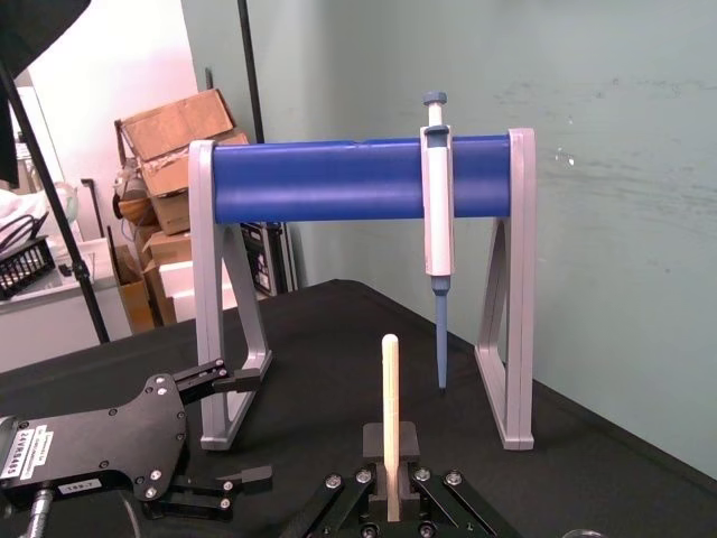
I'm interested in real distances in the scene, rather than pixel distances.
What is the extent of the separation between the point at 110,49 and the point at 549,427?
8.135 ft

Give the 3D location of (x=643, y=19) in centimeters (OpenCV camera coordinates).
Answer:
(35.5, -32.4, 55.3)

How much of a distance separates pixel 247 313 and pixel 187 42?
2262 mm

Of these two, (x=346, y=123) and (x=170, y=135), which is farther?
(x=170, y=135)

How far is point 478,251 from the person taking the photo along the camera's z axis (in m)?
0.894

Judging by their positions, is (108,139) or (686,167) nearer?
(686,167)

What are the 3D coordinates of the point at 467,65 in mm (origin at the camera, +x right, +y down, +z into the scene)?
(191, -384, 800)

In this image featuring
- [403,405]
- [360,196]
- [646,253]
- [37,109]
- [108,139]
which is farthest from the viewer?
[108,139]

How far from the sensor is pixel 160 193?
1520mm

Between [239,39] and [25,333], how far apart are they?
4.210ft

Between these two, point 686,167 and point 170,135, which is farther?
point 170,135

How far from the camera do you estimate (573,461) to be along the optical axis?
384 mm

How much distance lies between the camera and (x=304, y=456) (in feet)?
1.330

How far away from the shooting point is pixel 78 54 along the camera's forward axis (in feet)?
6.644

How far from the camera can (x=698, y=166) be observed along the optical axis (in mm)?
543

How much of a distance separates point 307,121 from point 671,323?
1.104m

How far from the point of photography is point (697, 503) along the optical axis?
13.38 inches

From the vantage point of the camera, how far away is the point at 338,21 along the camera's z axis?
109.5 cm

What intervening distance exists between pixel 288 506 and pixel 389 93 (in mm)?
892

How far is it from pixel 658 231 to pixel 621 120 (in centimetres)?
16.1

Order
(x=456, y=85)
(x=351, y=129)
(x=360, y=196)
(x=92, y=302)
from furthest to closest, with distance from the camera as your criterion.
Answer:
(x=351, y=129)
(x=92, y=302)
(x=456, y=85)
(x=360, y=196)

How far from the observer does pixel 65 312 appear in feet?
3.320

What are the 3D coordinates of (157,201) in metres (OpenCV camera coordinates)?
(-0.723, -0.264, 1.545)
